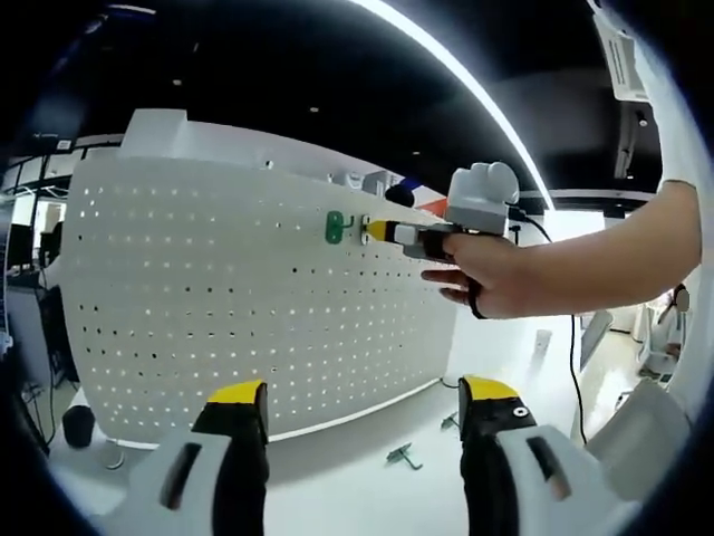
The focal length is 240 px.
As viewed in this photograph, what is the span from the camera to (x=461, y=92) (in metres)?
1.846

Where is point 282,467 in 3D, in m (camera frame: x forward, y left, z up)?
(0.221, 0.103, -0.257)

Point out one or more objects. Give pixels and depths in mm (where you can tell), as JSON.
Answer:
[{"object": "white perforated mounting plate", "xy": [201, 302], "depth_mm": 215}, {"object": "white tabletop", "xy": [368, 490]}]

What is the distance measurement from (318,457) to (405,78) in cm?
275.4

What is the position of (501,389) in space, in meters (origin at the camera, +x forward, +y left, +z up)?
(0.085, -0.065, -0.053)

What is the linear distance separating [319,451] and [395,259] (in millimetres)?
323

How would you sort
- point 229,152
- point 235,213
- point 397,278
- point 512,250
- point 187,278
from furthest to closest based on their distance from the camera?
point 229,152 → point 397,278 → point 235,213 → point 187,278 → point 512,250

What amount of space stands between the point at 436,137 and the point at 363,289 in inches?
126.73

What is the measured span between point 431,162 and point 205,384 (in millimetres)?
3876

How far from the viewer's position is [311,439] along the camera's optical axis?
291 mm

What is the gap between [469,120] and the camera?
7.501ft

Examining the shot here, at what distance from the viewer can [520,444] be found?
45mm

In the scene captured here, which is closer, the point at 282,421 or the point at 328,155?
the point at 282,421

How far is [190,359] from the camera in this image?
8.13 inches

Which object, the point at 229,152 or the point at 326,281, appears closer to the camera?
the point at 326,281

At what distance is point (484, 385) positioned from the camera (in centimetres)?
9.0

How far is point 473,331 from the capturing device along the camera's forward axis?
98.0cm

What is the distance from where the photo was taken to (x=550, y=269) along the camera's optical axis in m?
0.146
